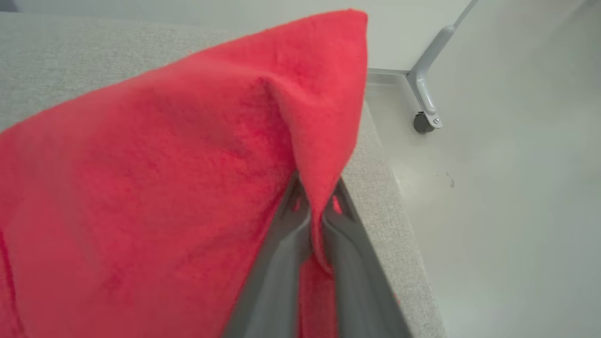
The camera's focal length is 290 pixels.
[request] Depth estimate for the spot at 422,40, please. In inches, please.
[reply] 29.5 in
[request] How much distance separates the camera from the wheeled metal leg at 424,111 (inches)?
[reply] 33.6 in
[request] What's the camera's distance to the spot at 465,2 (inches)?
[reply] 25.8 in
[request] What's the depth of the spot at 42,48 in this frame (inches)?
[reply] 9.6 in
